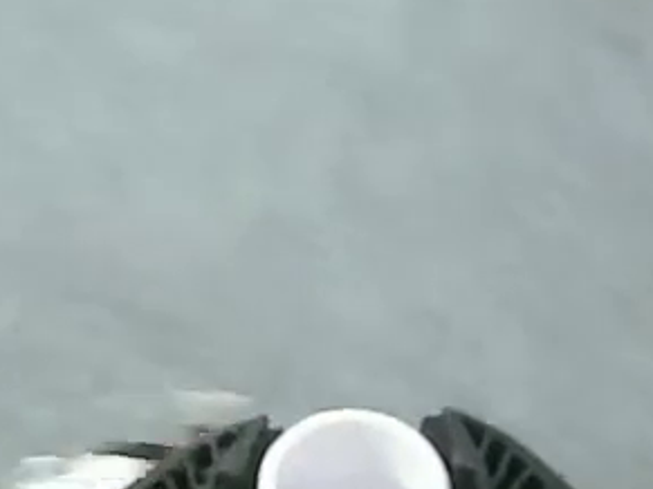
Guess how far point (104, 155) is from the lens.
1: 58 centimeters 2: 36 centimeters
1
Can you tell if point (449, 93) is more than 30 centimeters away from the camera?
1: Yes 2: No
1
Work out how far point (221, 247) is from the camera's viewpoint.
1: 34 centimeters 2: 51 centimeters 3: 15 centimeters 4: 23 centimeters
2
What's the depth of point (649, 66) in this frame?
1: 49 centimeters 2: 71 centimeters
1
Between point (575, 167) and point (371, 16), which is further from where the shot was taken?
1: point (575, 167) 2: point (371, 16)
2
